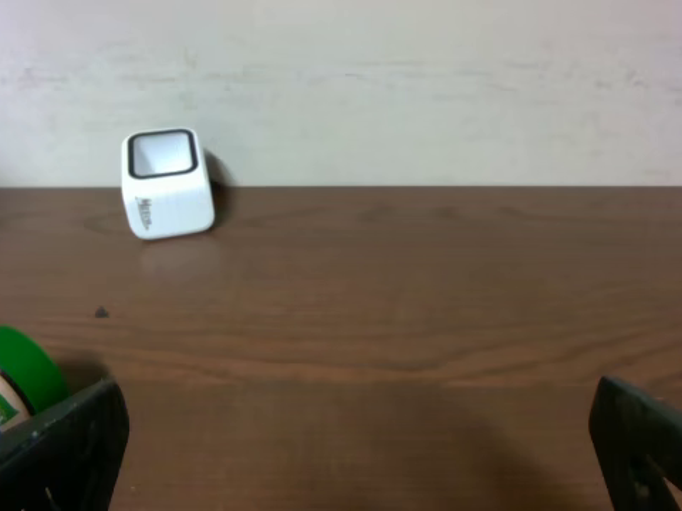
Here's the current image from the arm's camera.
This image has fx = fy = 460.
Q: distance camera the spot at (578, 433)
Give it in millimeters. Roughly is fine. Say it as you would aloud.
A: two hundred seventy-six millimetres
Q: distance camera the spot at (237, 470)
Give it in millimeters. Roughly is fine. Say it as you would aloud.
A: two hundred sixty-three millimetres
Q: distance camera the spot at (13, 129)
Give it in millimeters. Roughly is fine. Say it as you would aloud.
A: five hundred ninety-eight millimetres
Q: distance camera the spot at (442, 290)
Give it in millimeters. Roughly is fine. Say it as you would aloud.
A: four hundred four millimetres
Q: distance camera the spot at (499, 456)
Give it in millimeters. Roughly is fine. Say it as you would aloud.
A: two hundred sixty-five millimetres
